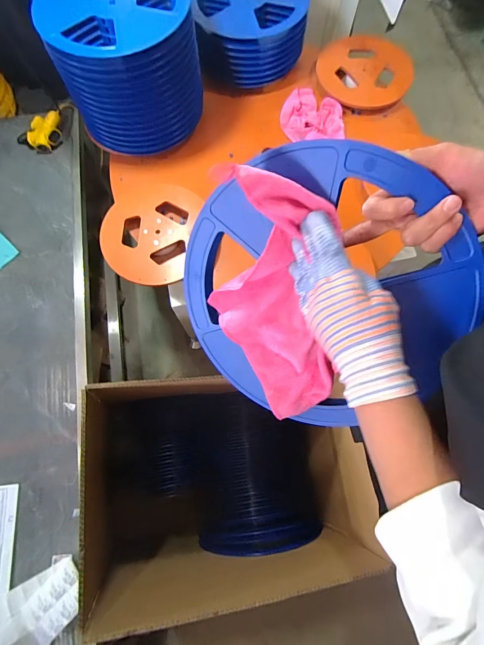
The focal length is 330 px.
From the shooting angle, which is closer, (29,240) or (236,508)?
(236,508)

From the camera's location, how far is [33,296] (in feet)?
2.787

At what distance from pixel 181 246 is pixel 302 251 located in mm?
533

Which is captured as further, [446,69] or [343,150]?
[446,69]

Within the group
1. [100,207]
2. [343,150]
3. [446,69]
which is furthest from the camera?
[446,69]

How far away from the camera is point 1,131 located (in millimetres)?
981

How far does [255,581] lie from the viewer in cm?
62.3

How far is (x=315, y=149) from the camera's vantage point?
1.012 ft

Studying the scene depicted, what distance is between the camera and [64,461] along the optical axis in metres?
0.742

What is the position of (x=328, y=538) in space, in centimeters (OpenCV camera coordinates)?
(21.1, 52.6, 80.3)

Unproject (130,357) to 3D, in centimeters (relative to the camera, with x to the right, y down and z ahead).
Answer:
(-41.6, 13.0, 123.1)

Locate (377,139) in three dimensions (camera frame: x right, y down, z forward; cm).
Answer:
(37.4, -50.6, 91.1)

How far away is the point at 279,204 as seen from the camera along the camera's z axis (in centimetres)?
31.2

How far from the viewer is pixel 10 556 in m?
0.691

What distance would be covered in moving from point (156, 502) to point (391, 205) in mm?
765

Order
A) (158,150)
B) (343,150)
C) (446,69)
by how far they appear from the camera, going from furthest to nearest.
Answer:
(446,69), (158,150), (343,150)

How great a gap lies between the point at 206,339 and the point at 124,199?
1.795 ft

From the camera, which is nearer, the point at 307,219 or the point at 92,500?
the point at 307,219

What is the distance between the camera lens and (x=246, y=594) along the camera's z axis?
576 mm

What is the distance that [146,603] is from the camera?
1.794 feet

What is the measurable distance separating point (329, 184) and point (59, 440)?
0.775 metres

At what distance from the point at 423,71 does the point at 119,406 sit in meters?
2.273

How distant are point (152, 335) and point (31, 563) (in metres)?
0.764
